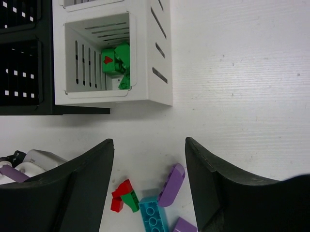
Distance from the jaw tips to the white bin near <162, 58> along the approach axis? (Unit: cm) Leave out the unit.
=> 12.9
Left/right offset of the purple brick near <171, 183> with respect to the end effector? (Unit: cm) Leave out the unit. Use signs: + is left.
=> -2.8
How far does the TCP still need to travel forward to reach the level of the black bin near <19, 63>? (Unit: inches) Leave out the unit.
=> 6.0
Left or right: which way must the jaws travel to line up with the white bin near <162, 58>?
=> right
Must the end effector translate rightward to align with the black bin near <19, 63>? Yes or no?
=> no
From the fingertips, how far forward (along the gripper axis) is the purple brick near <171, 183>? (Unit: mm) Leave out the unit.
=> 22
